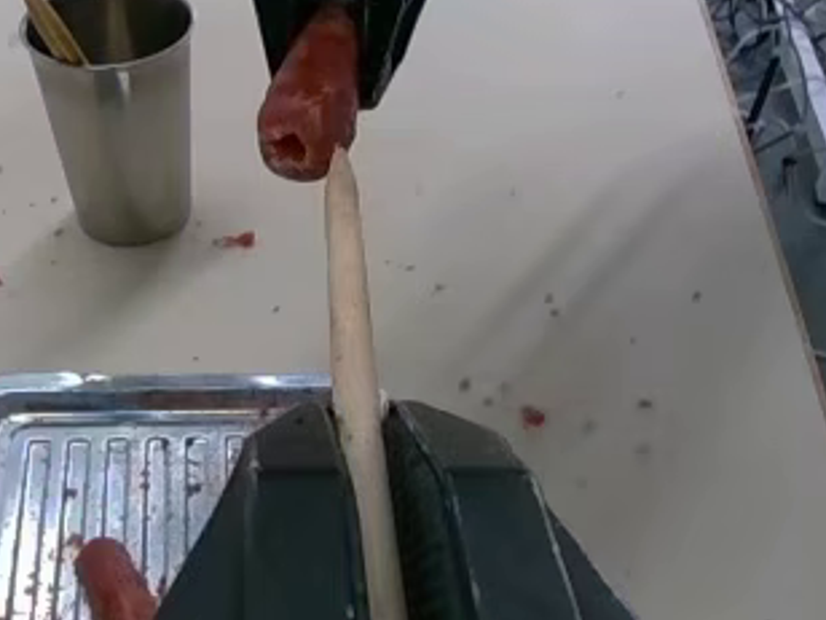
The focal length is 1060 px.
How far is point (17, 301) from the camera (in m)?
0.382
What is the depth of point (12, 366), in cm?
35.8
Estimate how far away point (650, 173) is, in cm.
42.4
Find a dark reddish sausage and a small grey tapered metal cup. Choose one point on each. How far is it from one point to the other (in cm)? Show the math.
Dark reddish sausage: pixel (307, 119), depth ≈ 16.0 cm
Small grey tapered metal cup: pixel (116, 111), depth ≈ 35.8 cm
Difference in the image plane ≈ 7.8 cm
Depth difference = 35.8 - 16.0 = 19.8 cm
Straight-line distance = √(difference in the image plane² + depth difference²) = √(7.8² + 19.8²) = 21.3 cm
